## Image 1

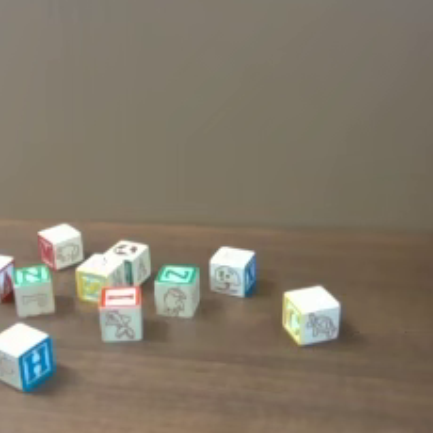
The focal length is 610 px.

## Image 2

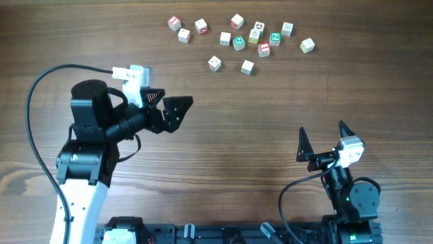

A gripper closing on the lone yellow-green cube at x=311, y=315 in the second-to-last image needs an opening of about 41mm.
